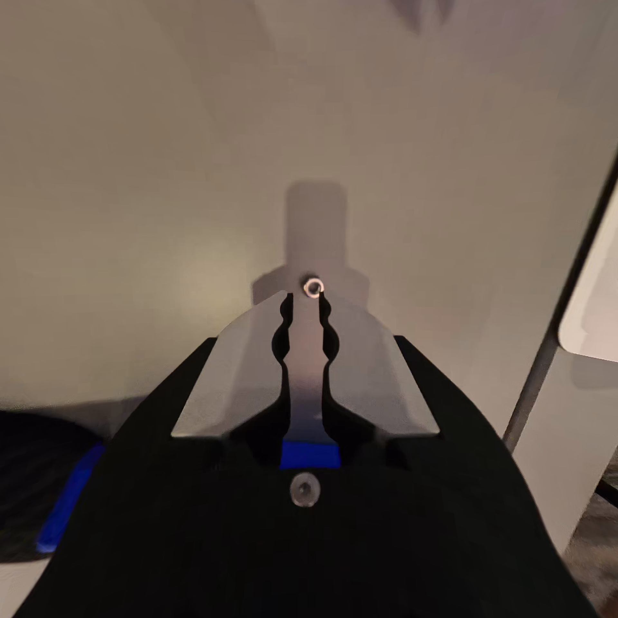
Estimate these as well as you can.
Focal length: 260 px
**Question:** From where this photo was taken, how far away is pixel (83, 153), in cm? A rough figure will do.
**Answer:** 17 centimeters

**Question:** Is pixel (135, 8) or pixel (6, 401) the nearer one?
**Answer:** pixel (135, 8)

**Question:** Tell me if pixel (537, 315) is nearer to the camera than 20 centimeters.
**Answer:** no

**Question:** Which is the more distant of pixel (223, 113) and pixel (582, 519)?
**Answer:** pixel (582, 519)

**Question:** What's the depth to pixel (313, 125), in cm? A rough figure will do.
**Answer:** 19 centimeters

